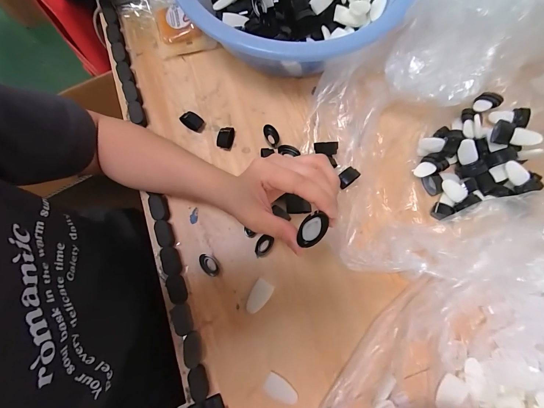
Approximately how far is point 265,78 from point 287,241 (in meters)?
0.313

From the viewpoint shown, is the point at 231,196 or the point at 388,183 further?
the point at 388,183

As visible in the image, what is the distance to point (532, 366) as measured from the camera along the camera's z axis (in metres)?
0.312

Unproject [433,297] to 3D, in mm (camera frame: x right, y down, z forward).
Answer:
(195, 113, 323)

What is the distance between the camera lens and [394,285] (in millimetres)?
343

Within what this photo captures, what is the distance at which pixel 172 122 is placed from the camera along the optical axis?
42.3 centimetres

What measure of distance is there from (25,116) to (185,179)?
0.156 meters

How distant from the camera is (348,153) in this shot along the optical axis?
0.388 metres

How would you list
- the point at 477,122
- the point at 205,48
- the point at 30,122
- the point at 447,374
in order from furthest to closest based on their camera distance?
the point at 205,48 → the point at 477,122 → the point at 447,374 → the point at 30,122

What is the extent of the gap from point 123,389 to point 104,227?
246mm

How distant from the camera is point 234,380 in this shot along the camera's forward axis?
33.1 centimetres

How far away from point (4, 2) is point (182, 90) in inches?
56.55

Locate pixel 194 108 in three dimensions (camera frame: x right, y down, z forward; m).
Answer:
(-0.121, -0.150, 0.420)

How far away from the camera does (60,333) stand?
24.1 cm

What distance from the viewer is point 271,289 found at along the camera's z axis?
0.349 meters

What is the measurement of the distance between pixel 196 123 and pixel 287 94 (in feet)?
0.489

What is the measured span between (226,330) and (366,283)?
19.1 cm

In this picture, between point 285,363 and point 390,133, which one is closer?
point 285,363

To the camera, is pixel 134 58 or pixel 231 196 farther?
pixel 134 58

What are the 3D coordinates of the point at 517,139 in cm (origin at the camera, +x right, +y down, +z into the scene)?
(33.1, -8.7, 36.2)

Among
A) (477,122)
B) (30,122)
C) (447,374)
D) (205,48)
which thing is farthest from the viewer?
(205,48)

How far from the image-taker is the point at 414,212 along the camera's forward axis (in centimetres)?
37.6

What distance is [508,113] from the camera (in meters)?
0.405
